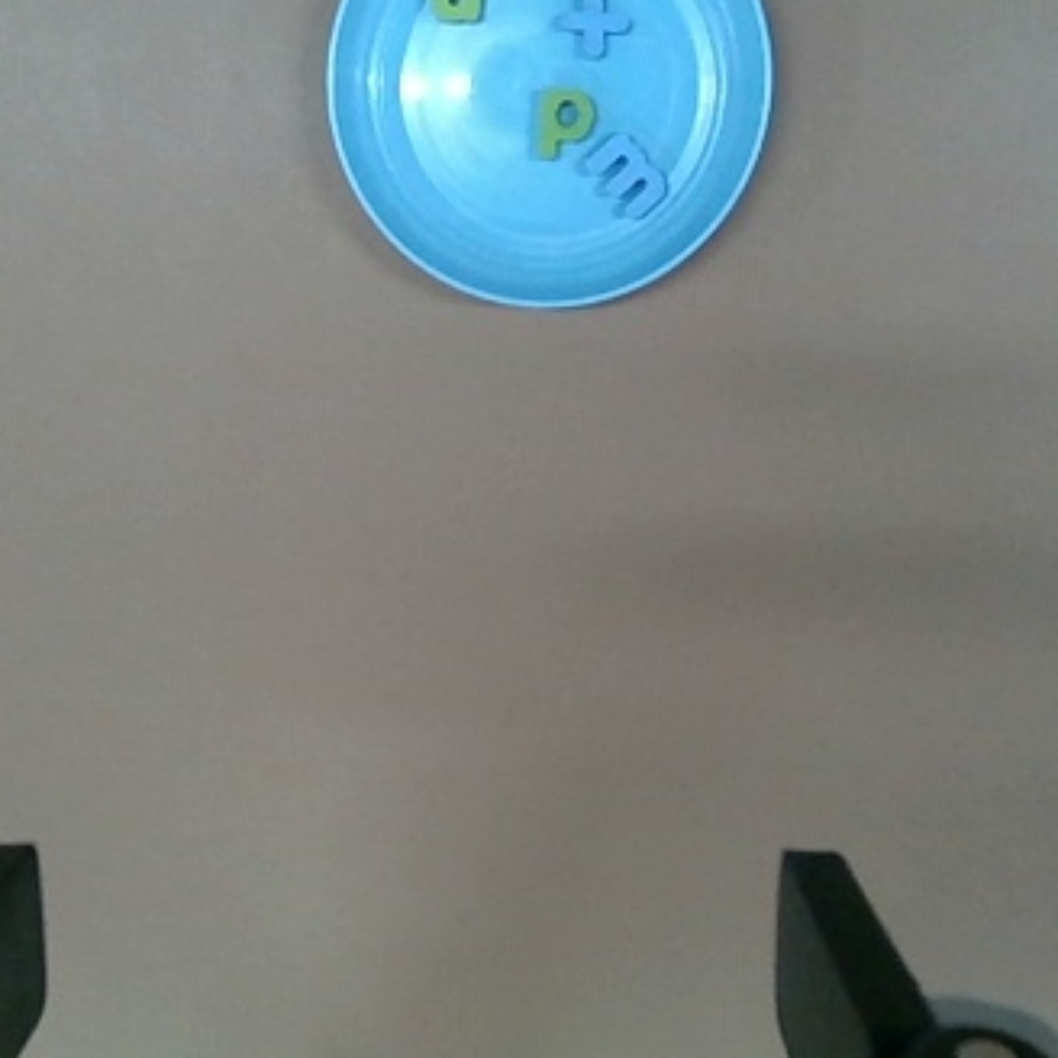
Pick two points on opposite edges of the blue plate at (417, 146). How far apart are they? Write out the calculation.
True size: about 20.1 cm
Opposite edges: (327, 79), (772, 79)
Size in pixels = 772 - 327 = 445 px
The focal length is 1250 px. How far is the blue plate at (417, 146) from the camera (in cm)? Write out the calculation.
Distance from the camera = focal length * true size / size in pixels = 1250 * 20.1 / 445 = 56.5 cm
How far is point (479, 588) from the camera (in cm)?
63.7
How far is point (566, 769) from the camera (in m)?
0.655
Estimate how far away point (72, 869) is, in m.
0.674
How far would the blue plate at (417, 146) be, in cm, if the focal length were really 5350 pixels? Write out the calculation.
Distance from the camera = focal length * true size / size in pixels = 5350 * 20.1 / 445 = 241.7 cm
